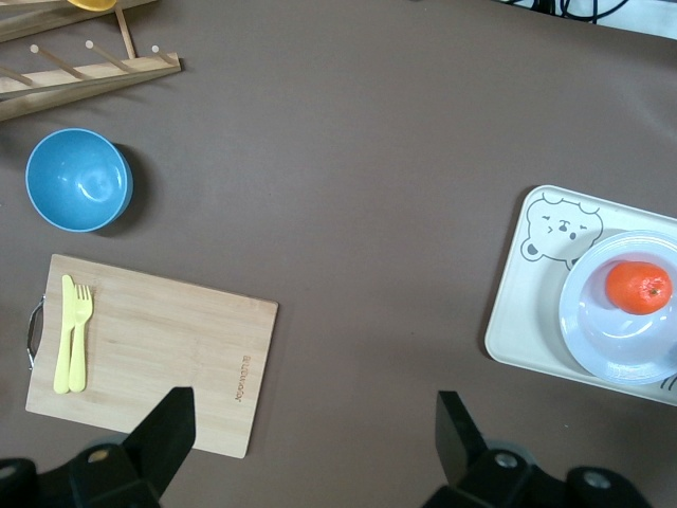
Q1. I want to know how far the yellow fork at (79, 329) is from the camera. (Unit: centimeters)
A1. Close to 58.5 centimeters.

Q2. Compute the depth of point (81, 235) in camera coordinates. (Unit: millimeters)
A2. Looks like 592 millimeters.

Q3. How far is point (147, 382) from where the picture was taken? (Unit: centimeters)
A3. 59.6 centimeters.

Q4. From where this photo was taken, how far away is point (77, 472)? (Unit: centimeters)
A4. Its depth is about 10.0 centimeters.

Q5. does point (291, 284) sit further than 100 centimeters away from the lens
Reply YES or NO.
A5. NO

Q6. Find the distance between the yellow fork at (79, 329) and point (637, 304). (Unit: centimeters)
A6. Close to 77.9 centimeters.

